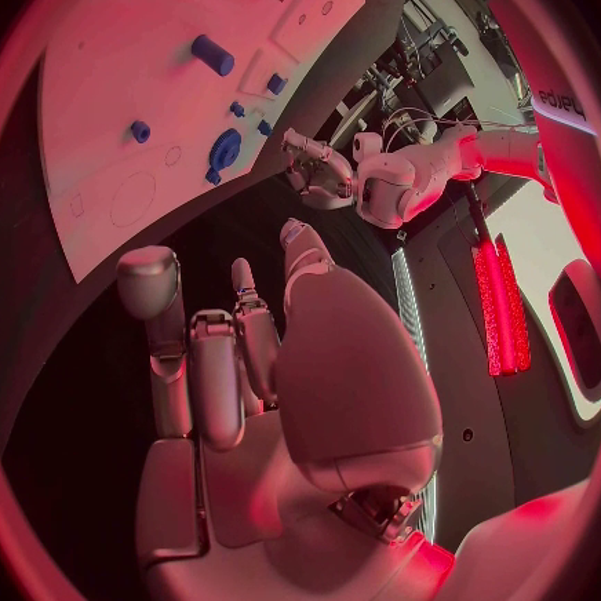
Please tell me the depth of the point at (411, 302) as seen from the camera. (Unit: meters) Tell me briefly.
The camera is 1.75 m from the point at (411, 302).

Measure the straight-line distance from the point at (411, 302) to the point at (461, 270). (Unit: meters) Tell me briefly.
Estimated: 0.57 m.

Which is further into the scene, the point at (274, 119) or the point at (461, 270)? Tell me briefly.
The point at (461, 270) is the more distant one.

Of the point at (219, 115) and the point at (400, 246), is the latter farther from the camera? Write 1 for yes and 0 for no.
1

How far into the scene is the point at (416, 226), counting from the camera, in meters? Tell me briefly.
Depth: 2.30 m.

